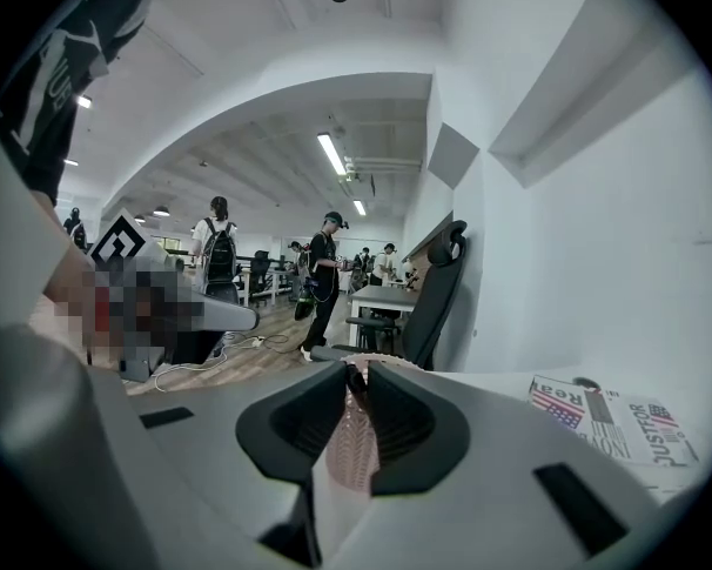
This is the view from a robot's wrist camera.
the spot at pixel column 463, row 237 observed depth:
27 in
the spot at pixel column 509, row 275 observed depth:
21 in
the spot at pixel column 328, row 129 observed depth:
91 in
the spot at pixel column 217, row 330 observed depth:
6 in
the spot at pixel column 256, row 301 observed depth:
143 in
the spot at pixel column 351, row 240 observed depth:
186 in
